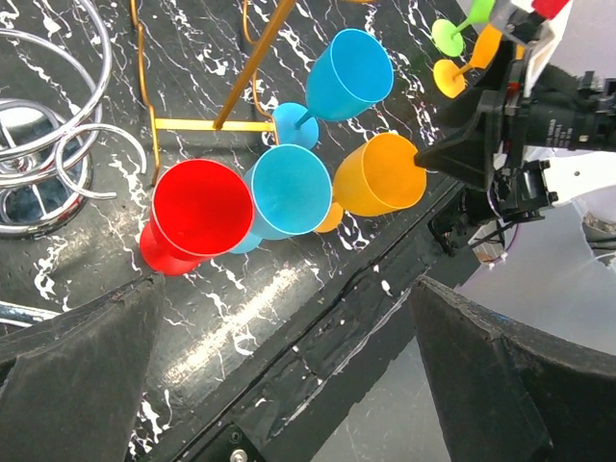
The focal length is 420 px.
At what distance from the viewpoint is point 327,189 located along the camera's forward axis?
0.399 m

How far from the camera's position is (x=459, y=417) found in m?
0.109

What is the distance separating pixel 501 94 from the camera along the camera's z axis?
0.327 m

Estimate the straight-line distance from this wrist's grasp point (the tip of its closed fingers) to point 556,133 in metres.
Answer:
0.300

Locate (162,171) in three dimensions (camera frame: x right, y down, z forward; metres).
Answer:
(-0.175, -0.071, 0.491)

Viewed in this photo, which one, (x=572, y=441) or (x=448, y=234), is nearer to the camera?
(x=572, y=441)

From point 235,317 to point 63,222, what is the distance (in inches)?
8.57

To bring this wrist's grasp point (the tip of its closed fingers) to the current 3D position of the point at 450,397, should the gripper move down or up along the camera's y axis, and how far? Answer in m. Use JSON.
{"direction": "down", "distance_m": 0.026}

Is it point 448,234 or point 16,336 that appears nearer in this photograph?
point 16,336

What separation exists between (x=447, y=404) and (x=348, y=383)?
0.460 m

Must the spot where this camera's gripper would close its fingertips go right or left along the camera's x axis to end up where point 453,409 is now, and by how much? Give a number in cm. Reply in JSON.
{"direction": "right", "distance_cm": 4.8}

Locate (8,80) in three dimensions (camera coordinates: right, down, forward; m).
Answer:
(-0.324, -0.163, 0.434)

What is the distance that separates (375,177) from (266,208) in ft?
0.450

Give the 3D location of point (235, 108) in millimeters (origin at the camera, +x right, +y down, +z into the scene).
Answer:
(-97, -164, 553)

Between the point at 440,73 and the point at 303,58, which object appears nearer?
the point at 303,58

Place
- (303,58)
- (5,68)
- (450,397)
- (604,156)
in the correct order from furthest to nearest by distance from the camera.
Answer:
(303,58) → (604,156) → (5,68) → (450,397)

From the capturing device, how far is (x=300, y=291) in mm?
546

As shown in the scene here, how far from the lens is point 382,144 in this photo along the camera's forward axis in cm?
45.1

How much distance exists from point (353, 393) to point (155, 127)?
1.351 feet

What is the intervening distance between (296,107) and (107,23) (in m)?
0.261

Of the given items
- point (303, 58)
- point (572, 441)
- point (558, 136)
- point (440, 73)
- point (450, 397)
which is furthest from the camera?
point (440, 73)

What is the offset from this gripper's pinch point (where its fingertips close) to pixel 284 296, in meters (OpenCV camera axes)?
(-0.022, 0.065, 0.385)

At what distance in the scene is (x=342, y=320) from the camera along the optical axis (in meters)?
0.569

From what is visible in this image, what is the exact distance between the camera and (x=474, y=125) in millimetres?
344

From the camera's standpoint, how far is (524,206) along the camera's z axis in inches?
23.20

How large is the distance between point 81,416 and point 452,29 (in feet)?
2.870

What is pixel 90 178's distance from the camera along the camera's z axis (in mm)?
453
